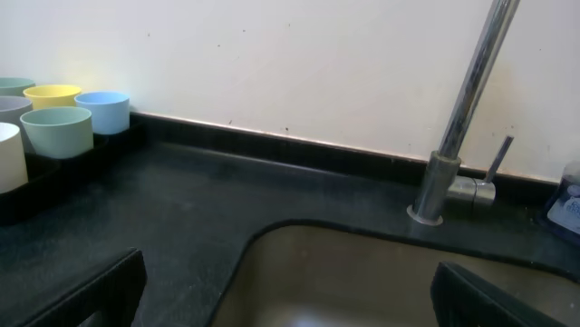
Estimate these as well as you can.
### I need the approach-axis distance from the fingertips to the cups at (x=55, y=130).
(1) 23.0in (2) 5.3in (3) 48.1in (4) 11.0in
(4) 11.0in

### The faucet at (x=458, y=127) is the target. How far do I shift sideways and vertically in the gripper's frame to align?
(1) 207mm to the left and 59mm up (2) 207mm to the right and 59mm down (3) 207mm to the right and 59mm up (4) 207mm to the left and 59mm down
(2) 207mm to the right and 59mm down

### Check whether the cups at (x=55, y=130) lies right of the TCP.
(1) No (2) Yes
(1) No

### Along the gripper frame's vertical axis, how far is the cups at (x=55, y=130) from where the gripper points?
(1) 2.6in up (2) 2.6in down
(2) 2.6in down

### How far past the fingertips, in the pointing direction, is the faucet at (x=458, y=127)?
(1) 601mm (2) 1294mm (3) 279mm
(3) 279mm

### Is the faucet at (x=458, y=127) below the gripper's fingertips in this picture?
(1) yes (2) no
(2) no

